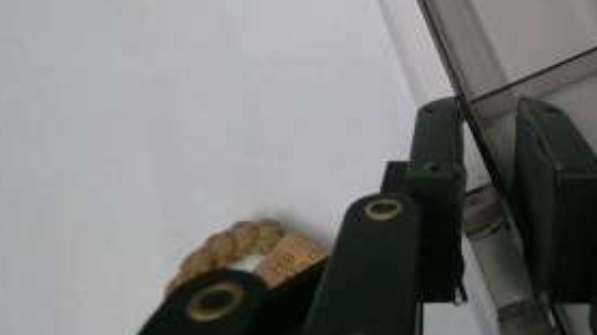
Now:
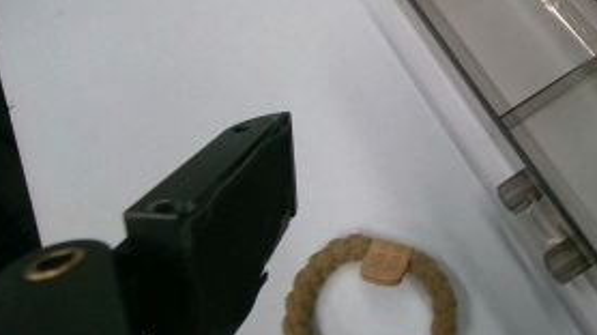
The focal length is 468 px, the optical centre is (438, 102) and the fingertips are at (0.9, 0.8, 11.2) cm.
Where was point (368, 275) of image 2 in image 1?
[263, 277]
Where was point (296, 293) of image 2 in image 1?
[179, 280]
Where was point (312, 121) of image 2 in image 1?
[255, 63]
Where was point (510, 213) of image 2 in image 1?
[465, 238]
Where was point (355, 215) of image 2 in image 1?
[280, 194]
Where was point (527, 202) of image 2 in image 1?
[489, 230]
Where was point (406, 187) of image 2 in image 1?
[349, 170]
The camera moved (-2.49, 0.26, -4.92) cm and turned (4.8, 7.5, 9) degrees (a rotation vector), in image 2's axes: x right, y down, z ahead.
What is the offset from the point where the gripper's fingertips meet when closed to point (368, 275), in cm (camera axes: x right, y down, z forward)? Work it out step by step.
In image 1: (263, 277)
Lens distortion: small
With the camera's turn undone = (263, 277) rotated by (-4.8, -7.5, -9) degrees = (217, 368)
Shift in x = 217 - 368 = -151 px
Pixels from centre = 217 - 438 = -221 px
Depth = (focal length · move right - pixels from centre · move ahead) / shift = (468 · (-2.49) - (-221) · (-4.92)) / (-151) = (-1165.32 - 1087.32) / (-151) = -2252.64 / (-151) = 14.9 cm
Right of the camera = (x - centre x) · depth / focal length = (368 - 438) · 14.9 / 468 = -2.2 cm
Down from the camera = (y - centre y) · depth / focal length = (275 - 102) · 14.9 / 468 = 5.5 cm
From the fingertips = (right, down, depth) - fingertips = (-2.2, 5.5, 14.9) - (0.9, 0.8, 11.2) = (-3.1, 4.7, 3.7) cm
Between the fingers? no
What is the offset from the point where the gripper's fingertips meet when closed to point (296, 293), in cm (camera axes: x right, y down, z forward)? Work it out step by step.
In image 1: (179, 280)
Lens distortion: small
With the camera's turn undone = (179, 280) rotated by (-4.8, -7.5, -9) degrees = (119, 393)
Shift in x = 119 - 296 = -177 px
Pixels from centre = 119 - 438 = -319 px
Depth = (focal length · move right - pixels from centre · move ahead) / shift = (468 · (-2.49) - (-319) · (-4.92)) / (-177) = (-1165.32 - 1569.48) / (-177) = -2734.8 / (-177) = 15.5 cm
Right of the camera = (x - centre x) · depth / focal length = (296 - 438) · 15.5 / 468 = -4.7 cm
Down from the camera = (y - centre y) · depth / focal length = (293 - 102) · 15.5 / 468 = 6.3 cm
From the fingertips = (right, down, depth) - fingertips = (-4.7, 6.3, 15.5) - (0.9, 0.8, 11.2) = (-5.6, 5.5, 4.3) cm
Between the fingers? no
